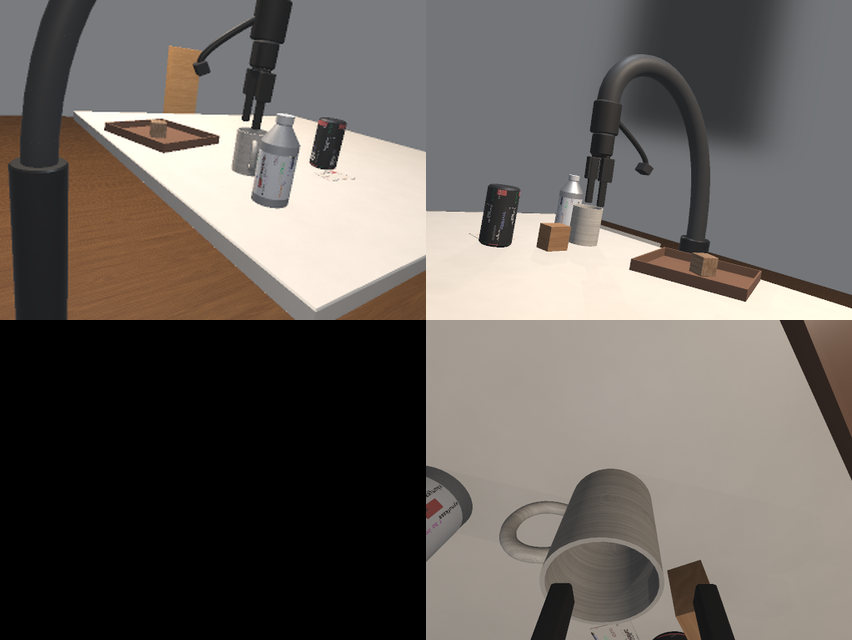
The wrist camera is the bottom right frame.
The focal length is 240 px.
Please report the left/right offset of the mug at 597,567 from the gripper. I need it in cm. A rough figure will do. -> 3 centimetres to the left.
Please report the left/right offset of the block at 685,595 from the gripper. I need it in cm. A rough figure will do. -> 5 centimetres to the right.
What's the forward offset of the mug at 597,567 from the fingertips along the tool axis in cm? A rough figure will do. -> 5 centimetres.
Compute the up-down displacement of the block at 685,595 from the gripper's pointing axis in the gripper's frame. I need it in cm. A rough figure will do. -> 9 centimetres down.
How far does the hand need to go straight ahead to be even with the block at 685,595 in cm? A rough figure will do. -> 6 centimetres.
